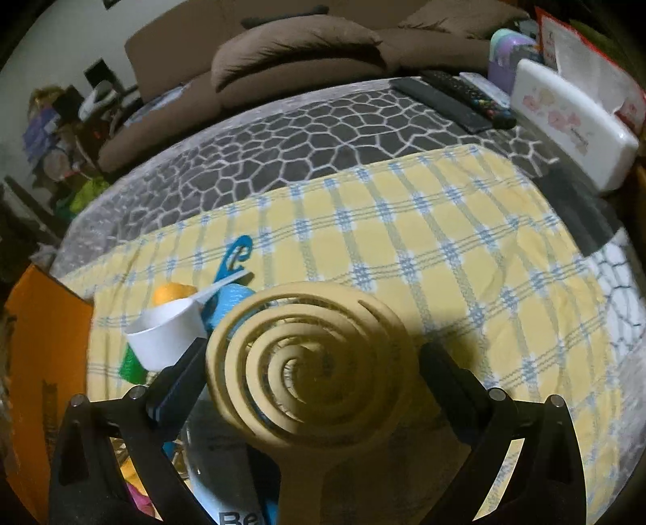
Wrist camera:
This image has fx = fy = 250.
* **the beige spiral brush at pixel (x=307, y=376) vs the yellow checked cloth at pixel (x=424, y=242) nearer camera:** The beige spiral brush
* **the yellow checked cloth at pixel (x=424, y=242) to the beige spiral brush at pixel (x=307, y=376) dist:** 104 mm
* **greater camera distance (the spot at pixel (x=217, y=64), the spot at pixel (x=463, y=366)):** The spot at pixel (x=217, y=64)
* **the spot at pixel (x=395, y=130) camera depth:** 214 mm
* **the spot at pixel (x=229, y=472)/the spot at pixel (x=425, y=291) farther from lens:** The spot at pixel (x=425, y=291)
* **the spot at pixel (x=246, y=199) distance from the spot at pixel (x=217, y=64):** 695 mm
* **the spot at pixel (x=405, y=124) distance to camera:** 217 mm
